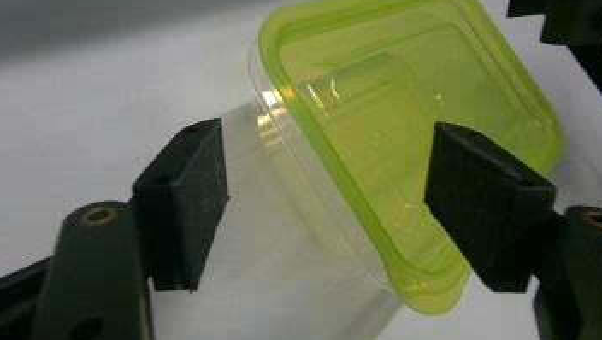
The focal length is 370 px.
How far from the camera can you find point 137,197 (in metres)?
0.075

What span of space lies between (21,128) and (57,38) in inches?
1.51

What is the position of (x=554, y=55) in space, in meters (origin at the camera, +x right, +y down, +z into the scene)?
(0.256, -0.116, 0.367)

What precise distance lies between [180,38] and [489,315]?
0.206m

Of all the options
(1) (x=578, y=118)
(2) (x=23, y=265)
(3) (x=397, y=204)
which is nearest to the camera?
(2) (x=23, y=265)

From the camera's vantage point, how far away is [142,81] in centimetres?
14.7

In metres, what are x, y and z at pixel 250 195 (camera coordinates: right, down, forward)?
(-0.021, 0.010, 0.152)

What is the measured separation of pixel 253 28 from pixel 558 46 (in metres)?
0.355

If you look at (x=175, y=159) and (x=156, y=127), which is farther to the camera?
(x=156, y=127)

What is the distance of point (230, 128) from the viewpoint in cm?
15.9

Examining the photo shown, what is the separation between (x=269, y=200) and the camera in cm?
15.6

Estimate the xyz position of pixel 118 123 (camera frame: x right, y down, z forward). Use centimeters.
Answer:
(-6.7, -1.7, 13.6)

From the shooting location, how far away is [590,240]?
0.213 feet

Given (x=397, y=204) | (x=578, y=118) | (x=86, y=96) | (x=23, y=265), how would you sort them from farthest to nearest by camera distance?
(x=578, y=118), (x=397, y=204), (x=86, y=96), (x=23, y=265)

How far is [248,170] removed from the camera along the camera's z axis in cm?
15.6

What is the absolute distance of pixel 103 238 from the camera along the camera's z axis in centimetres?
6.7

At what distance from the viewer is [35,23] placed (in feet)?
0.438

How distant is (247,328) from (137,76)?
0.105 metres

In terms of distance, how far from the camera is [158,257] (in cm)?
7.9

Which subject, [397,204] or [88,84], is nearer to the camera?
[88,84]

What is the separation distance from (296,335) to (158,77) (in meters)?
0.116

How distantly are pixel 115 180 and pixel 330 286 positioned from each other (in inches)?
3.67

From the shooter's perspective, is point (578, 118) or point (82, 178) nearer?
point (82, 178)
